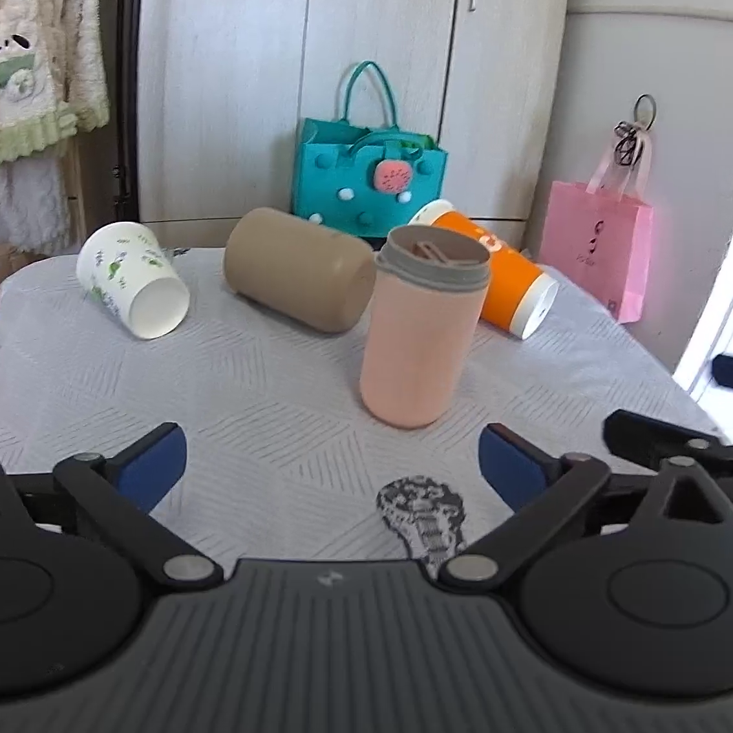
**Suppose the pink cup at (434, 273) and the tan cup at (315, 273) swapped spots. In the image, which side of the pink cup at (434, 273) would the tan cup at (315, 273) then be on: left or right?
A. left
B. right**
B. right

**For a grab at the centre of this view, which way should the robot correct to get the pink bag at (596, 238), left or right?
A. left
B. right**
B. right

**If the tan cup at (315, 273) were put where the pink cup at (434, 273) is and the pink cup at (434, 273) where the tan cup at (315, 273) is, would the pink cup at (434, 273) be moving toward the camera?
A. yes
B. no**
B. no

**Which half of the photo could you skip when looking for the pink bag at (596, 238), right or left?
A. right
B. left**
B. left

